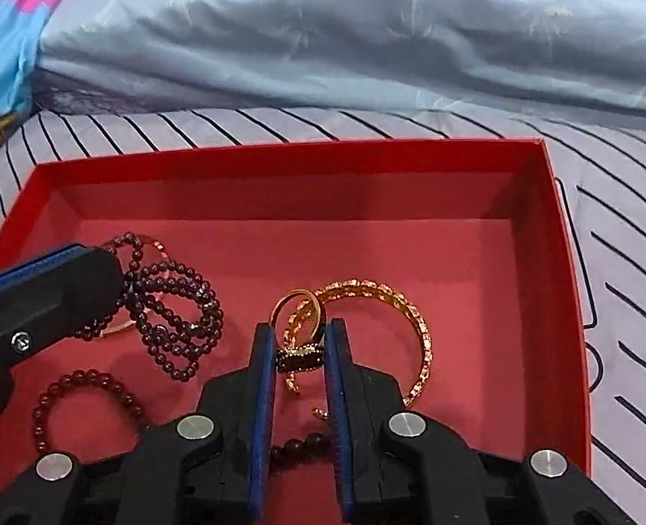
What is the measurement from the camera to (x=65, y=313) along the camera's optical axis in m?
0.099

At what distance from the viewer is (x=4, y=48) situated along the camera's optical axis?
0.331 m

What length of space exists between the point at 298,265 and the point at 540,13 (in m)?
0.222

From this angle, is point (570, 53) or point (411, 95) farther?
point (411, 95)

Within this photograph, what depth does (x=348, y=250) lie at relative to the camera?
200 millimetres

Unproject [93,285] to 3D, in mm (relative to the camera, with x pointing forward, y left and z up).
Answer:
(111, 60, -7)

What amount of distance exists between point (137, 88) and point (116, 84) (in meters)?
0.025

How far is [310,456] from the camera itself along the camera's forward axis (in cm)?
15.6

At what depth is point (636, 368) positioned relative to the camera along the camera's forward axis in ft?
0.482

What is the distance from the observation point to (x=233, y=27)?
30.5cm

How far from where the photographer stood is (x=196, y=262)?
211 millimetres

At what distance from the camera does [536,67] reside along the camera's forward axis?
0.270 m

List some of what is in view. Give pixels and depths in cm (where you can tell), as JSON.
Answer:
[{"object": "red tray", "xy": [299, 164], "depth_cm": 18.2}, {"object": "gold bangle", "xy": [407, 328]}, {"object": "dark red bead bracelet", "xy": [75, 395]}, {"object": "black clasp", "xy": [299, 359], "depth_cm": 13.0}]

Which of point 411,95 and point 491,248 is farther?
point 411,95

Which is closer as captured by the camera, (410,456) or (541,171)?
(410,456)

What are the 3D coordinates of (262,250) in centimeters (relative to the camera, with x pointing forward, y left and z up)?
(20.8, 2.8, 0.5)

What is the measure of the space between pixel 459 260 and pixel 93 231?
0.627ft

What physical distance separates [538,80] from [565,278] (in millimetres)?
212
